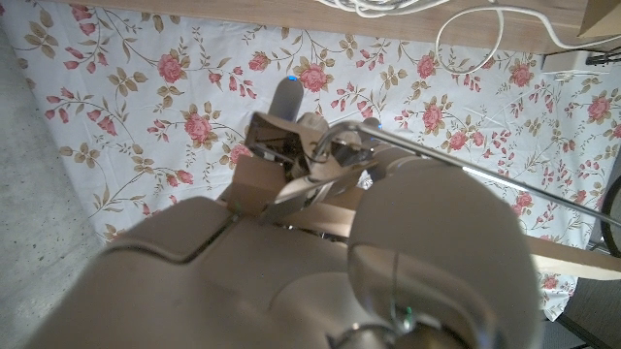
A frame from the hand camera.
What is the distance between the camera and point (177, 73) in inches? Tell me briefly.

17.8 in or so.

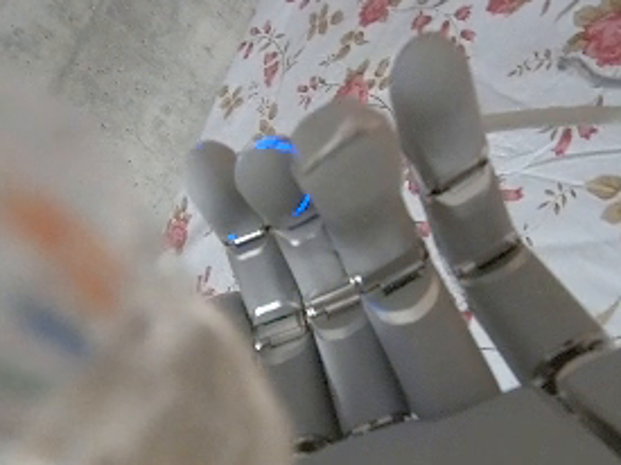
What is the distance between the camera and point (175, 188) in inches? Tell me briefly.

36.8 in or so.

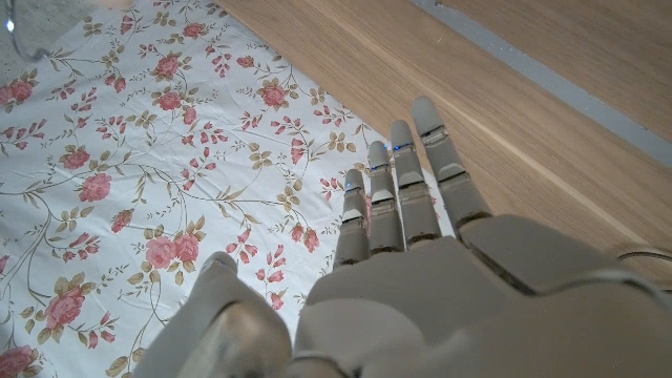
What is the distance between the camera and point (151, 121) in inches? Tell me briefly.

20.8 in or so.

